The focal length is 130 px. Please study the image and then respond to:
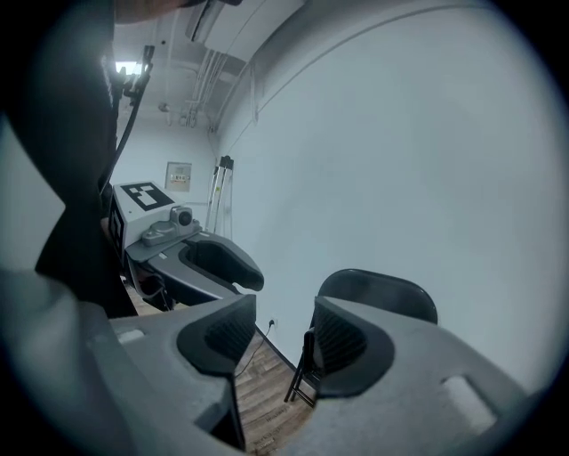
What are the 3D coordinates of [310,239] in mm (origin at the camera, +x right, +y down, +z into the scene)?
(120, 50, 644)

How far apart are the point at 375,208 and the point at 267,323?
117.3 cm

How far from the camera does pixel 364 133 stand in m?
0.39

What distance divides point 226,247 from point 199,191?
2.96 meters

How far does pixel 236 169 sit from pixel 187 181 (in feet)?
5.35

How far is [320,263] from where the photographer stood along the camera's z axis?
60.0 centimetres

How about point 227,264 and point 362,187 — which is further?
point 362,187

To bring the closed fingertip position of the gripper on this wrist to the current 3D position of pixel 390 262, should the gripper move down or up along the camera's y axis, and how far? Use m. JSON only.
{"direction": "down", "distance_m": 0.056}

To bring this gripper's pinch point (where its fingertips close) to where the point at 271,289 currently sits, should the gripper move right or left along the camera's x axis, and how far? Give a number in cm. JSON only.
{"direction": "left", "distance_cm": 10.0}

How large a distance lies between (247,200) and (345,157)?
95.5cm

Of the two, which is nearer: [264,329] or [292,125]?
[292,125]

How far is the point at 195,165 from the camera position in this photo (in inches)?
92.34

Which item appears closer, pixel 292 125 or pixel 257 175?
pixel 292 125

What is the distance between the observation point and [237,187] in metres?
1.44

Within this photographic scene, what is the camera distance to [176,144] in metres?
2.07

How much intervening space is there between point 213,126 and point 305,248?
3436 millimetres

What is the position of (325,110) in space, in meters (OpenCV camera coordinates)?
(0.192, -0.569, 0.510)

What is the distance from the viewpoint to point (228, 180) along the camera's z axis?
5.329ft

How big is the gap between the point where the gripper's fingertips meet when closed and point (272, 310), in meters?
1.03

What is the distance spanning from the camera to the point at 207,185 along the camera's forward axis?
252.7 cm

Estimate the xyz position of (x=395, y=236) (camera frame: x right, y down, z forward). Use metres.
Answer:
(0.346, 0.024, 0.356)

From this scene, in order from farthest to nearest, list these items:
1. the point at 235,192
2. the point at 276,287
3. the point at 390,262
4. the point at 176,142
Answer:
the point at 176,142, the point at 235,192, the point at 276,287, the point at 390,262

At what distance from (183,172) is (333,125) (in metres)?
2.97

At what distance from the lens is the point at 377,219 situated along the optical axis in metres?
0.40

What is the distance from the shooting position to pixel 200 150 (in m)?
2.36

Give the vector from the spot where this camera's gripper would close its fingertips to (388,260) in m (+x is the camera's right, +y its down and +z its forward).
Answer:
(0.343, 0.051, 0.267)

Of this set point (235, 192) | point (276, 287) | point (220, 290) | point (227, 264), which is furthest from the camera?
point (235, 192)
